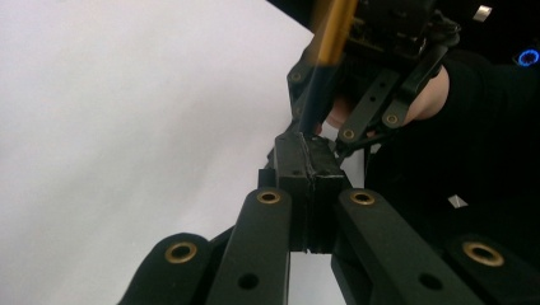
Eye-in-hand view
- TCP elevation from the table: 10.6 centimeters
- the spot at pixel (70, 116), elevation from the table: 0.0 centimeters
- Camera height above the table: 18.0 centimeters
